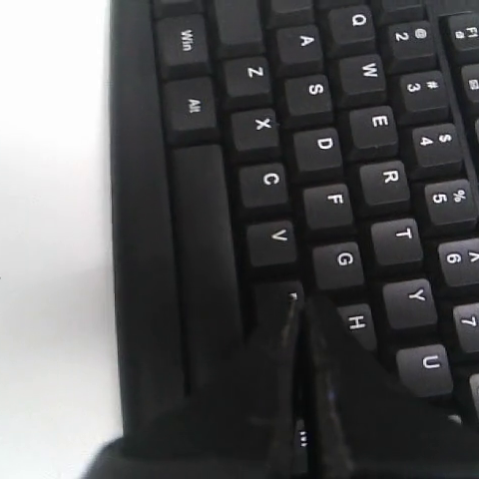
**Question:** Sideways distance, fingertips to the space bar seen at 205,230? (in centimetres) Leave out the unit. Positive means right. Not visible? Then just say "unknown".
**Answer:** -2.9

